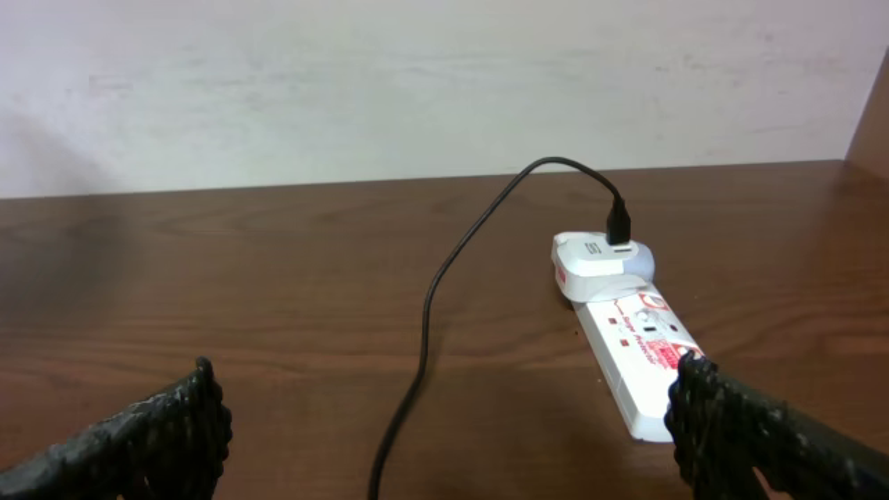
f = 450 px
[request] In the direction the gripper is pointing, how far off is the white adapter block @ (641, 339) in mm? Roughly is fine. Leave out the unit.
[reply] 175
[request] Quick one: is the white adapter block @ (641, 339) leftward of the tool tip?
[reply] no
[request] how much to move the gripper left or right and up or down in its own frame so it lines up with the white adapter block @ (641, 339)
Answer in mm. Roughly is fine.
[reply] right 132, down 108
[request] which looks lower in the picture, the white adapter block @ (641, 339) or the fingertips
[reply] the fingertips
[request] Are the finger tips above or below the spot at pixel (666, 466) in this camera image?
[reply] above
